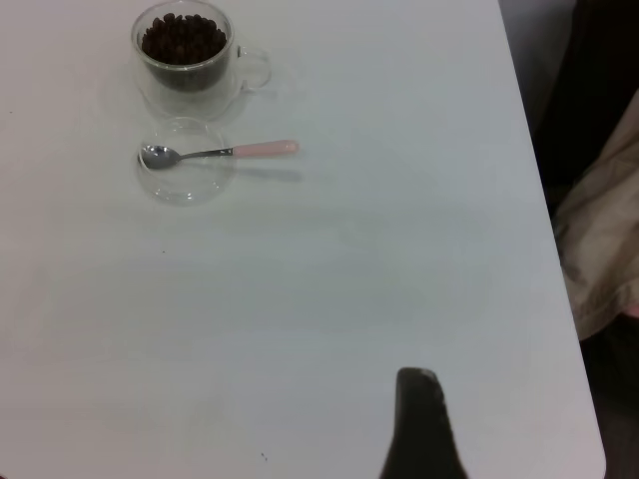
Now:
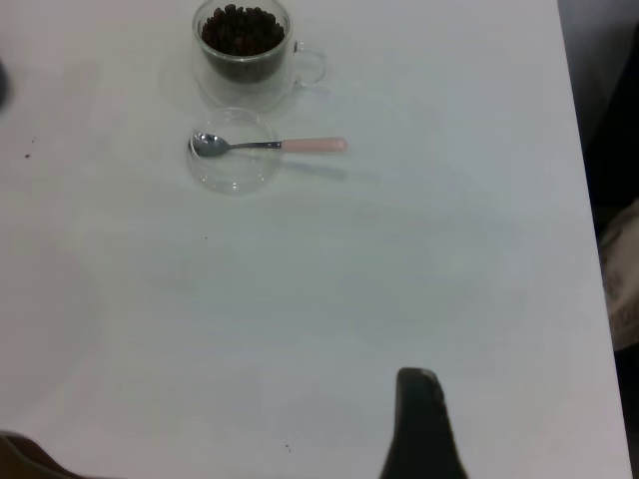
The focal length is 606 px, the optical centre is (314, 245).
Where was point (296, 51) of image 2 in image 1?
[239, 56]
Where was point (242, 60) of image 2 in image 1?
[185, 69]
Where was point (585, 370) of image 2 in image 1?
[549, 351]
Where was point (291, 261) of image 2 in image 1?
[251, 268]
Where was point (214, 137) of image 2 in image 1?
[163, 148]
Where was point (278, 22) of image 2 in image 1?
[218, 28]
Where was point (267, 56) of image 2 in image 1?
[210, 63]
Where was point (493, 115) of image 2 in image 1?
[441, 106]
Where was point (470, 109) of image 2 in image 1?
[418, 102]
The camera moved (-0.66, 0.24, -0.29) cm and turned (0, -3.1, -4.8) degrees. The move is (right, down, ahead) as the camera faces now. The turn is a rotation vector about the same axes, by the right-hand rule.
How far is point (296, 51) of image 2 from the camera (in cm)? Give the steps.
In image 1: (239, 56)
Lens distortion: small
Without the rotation = (239, 56) rotated by (0, 3.1, 4.8) degrees = (288, 53)
Parallax in x = 288 − 296 = -8 px, too small to triangulate
Depth by eye ≈ 63.3 cm
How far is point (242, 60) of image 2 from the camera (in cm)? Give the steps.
In image 1: (185, 69)
Lens distortion: small
Without the rotation = (185, 69) rotated by (0, 3.1, 4.8) degrees = (234, 62)
Parallax in x = 234 − 242 = -8 px, too small to triangulate
Depth by eye ≈ 52.6 cm
